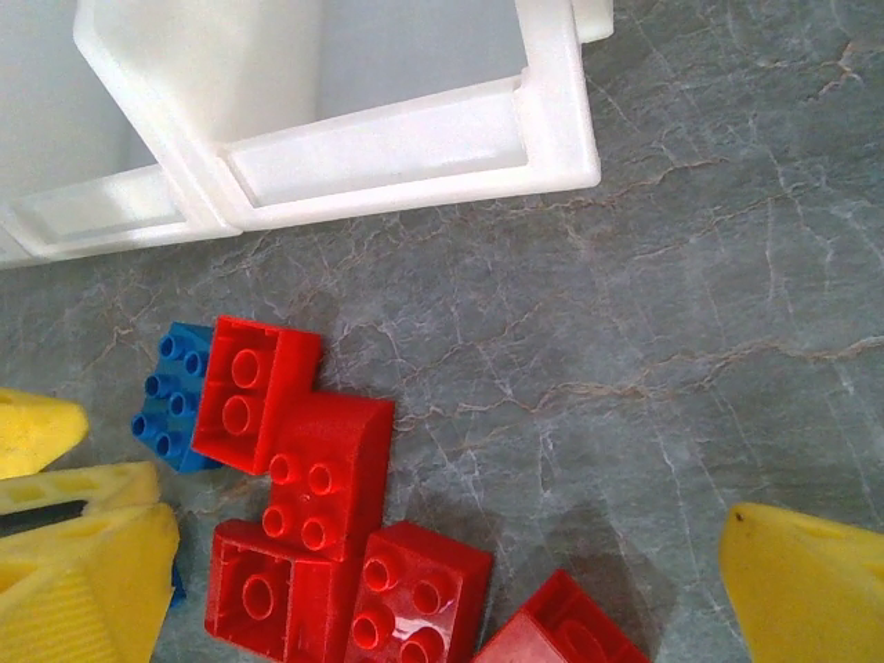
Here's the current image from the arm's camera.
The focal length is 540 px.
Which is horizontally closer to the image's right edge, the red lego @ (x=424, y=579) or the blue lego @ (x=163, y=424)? The red lego.
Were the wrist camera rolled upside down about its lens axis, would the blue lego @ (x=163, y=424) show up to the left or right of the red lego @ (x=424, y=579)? Right.
